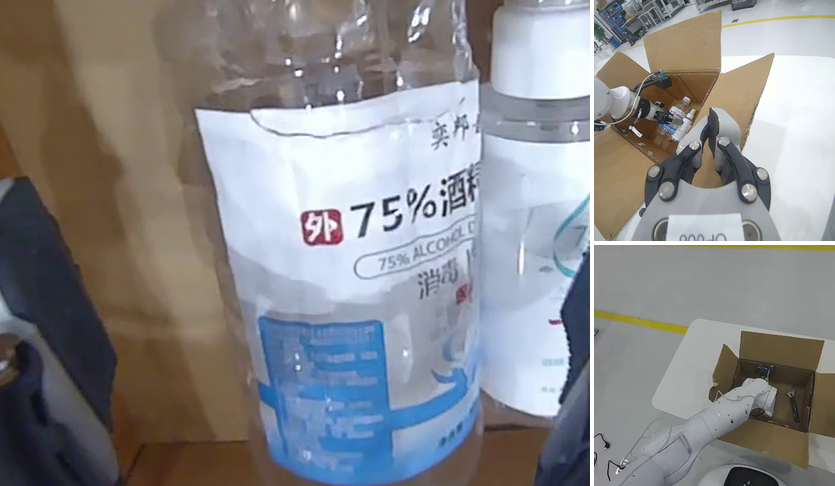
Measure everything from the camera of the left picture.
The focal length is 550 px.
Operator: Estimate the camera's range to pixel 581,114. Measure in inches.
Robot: 4.4 inches
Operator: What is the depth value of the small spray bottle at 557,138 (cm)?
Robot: 11.4 centimeters
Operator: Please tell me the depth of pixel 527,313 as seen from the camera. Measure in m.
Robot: 0.133 meters
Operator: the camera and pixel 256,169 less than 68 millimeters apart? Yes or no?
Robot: no
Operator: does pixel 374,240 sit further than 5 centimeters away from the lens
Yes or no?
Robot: yes
